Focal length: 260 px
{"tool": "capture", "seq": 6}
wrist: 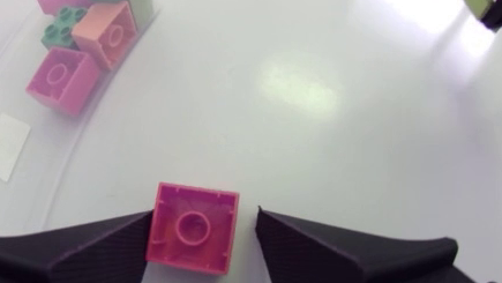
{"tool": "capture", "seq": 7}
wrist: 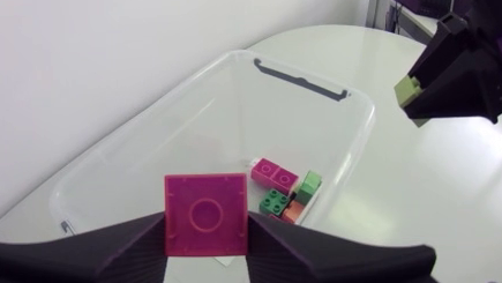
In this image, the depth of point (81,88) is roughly 39.0 cm.
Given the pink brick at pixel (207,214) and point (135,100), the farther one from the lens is point (135,100).
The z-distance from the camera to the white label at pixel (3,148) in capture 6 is 11.3 cm.
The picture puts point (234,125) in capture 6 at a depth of 13.2 cm.
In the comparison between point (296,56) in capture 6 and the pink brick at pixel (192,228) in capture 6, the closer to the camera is the pink brick at pixel (192,228) in capture 6.
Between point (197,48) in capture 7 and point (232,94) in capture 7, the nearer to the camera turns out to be point (232,94) in capture 7.
